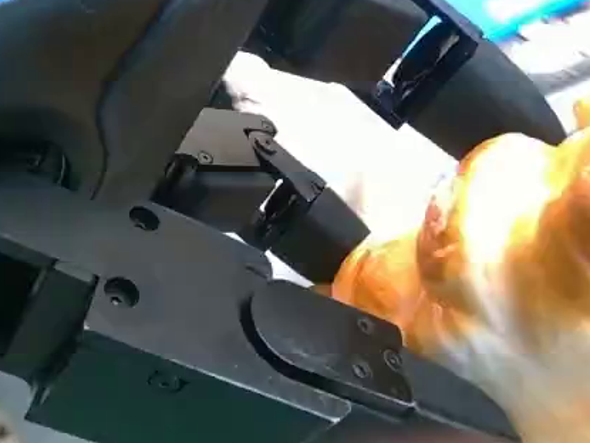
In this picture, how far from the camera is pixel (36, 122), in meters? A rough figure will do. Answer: 0.06
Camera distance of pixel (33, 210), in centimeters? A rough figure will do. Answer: 6
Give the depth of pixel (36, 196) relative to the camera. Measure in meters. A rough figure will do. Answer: 0.06
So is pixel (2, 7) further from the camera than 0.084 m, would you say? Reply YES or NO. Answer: NO
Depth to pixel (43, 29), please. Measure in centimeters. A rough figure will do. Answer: 5
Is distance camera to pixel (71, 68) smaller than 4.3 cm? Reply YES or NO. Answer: NO
